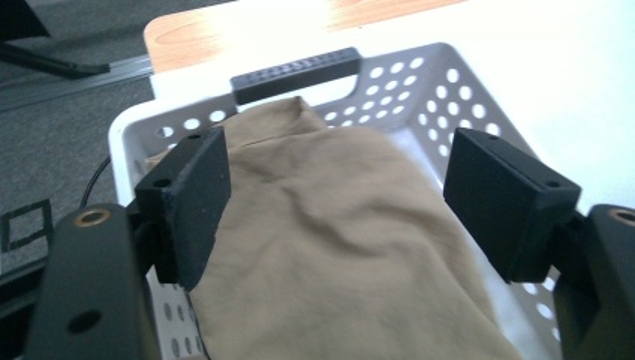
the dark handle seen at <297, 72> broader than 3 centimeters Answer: No.
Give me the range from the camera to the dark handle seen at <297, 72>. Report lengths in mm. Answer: About 183 millimeters from the camera.
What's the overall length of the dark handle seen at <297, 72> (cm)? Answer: Estimated 7.7 centimeters.
